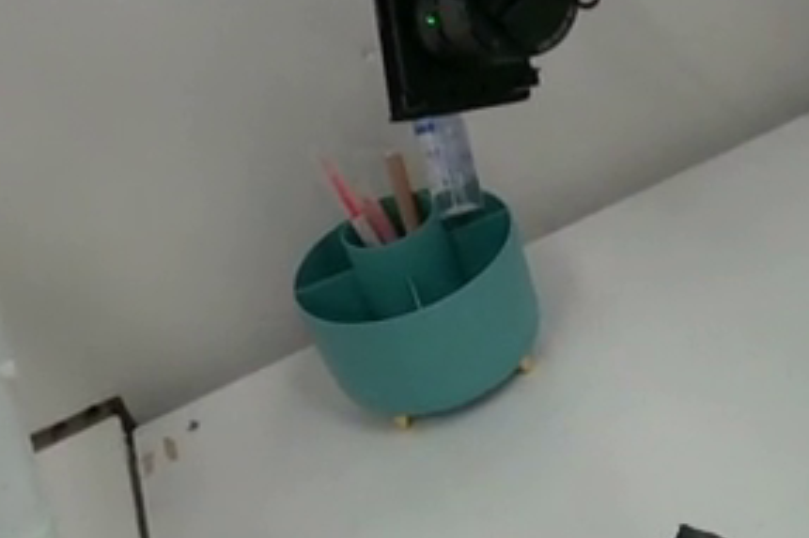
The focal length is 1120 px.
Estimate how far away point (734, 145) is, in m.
0.880
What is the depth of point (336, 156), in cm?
80.3
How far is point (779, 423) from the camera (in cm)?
61.9
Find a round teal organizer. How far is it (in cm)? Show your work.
Position in the image: (424, 325)
Edges: (315, 334), (533, 291)
Apparent span = √((533 - 315)² + (334 - 291)²) = 222 px
Physical span ≈ 14.1 cm
Distance from the camera = focal length · physical span / apparent span = 1120 · 14.1 / 222 = 71.1 cm
